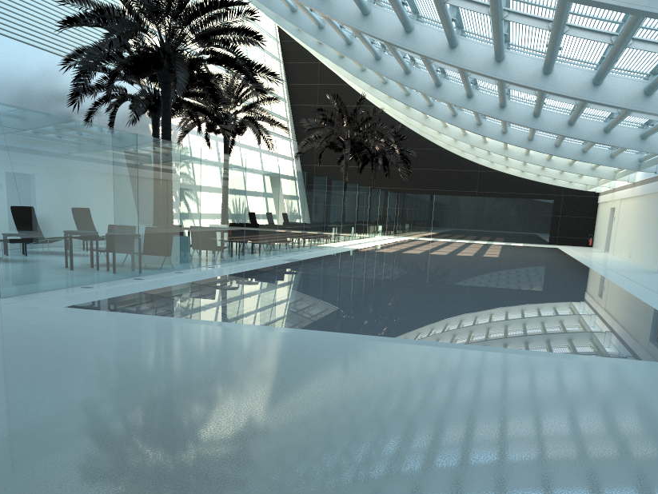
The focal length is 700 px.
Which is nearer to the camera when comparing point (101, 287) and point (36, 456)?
point (36, 456)

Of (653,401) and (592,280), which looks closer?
(653,401)

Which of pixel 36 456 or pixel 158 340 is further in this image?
pixel 158 340

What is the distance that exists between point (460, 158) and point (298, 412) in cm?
4174

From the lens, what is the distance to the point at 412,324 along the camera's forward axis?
9732 millimetres

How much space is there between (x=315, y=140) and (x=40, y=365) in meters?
28.8

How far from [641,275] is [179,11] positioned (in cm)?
1467

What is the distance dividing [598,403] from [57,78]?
21.1 metres

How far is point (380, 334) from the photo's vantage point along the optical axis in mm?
8752

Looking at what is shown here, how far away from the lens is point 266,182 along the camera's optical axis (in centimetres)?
2074

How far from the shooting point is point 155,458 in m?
3.88

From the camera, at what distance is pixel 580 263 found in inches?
1046

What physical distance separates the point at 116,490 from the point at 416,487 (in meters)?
1.59

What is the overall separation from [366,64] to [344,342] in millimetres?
15029

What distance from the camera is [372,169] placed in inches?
1449

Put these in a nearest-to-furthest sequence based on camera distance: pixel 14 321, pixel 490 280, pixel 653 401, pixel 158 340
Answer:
pixel 653 401 → pixel 158 340 → pixel 14 321 → pixel 490 280

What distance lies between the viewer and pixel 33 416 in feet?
15.0

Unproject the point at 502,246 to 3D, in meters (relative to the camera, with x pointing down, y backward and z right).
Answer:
(0.03, -38.83, 9.46)

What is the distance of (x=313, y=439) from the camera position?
4.37m

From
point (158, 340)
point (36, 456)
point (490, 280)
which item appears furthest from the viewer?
point (490, 280)

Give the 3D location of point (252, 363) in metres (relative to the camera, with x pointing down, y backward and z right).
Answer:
(1.09, -6.53, -0.73)

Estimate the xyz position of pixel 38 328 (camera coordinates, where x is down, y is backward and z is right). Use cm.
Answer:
(90, -774, -325)

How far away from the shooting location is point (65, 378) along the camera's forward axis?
5614 mm
